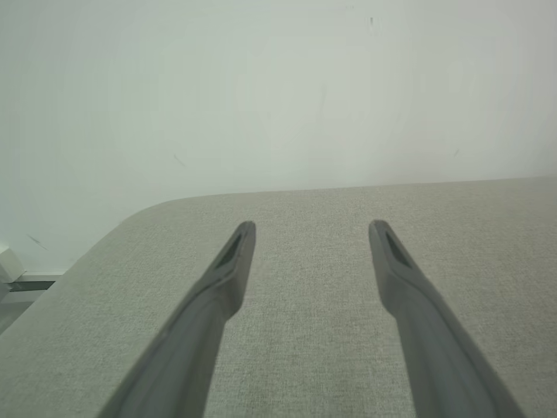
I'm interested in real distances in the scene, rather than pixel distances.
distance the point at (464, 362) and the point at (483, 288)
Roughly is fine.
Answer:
22 centimeters
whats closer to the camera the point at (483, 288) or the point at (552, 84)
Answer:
The point at (483, 288)
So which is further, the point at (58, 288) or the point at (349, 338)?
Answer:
The point at (58, 288)
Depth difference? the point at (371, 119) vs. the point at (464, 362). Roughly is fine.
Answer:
50 centimeters
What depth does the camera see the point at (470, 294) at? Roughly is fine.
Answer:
22 centimeters
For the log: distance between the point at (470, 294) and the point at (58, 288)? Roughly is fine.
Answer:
43 centimeters
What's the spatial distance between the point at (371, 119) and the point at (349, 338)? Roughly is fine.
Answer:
47 centimeters
